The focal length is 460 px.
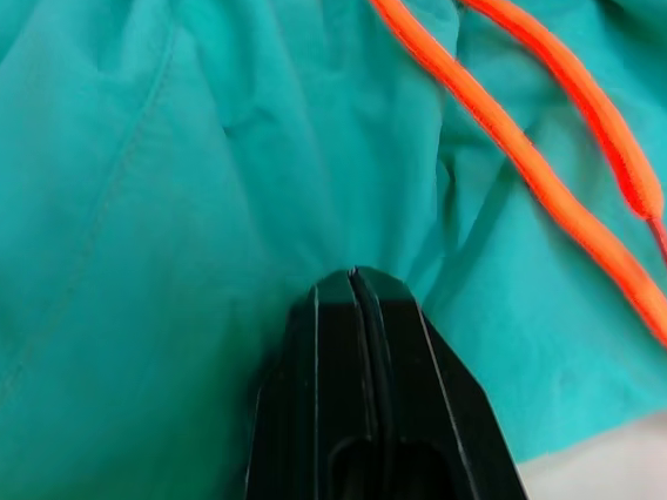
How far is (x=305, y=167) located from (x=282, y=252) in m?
0.019

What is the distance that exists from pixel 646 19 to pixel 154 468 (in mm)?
141

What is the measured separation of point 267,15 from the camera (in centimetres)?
10.3

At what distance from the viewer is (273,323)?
3.28 inches

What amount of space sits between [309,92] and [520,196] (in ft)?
0.170

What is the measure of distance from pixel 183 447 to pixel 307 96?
0.075 m

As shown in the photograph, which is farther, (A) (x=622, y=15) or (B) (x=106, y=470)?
(A) (x=622, y=15)

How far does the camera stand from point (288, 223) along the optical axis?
9.3cm

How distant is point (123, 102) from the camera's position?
0.284 feet

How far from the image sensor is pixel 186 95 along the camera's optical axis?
9.1 cm

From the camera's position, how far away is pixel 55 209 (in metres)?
0.076

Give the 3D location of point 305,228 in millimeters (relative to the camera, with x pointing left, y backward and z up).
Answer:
(6, -94, 4)

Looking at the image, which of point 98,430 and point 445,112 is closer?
point 98,430

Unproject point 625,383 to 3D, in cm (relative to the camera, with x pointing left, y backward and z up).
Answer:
(-5.6, -8.9, -2.5)

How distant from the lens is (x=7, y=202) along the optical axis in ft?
0.246

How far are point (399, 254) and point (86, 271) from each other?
5.8cm

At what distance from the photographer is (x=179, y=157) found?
86 millimetres

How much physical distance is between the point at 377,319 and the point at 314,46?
0.071m

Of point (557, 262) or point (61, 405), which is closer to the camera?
point (61, 405)

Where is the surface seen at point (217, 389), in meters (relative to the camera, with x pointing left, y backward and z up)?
(0.019, -0.075, -0.023)

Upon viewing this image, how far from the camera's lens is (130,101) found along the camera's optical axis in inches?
3.43
